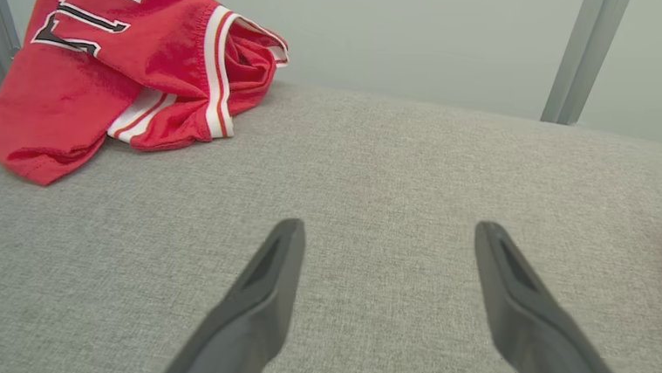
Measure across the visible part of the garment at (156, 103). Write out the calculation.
Physical size ≈ 17.0 cm
Endpoints: (22, 47), (231, 135)
Apparent size = √((231 − 22)² + (135 − 47)²) = 227 px
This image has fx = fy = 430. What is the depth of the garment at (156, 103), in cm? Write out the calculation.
Depth = focal length × physical size / apparent size = 430 × 17.0 / 227 = 32.2 cm
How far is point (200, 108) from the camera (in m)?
0.32
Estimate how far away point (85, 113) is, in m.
0.30
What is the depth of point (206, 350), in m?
0.07
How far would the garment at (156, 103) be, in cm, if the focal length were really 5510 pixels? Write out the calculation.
Depth = focal length × physical size / apparent size = 5510 × 17.0 / 227 = 412.6 cm
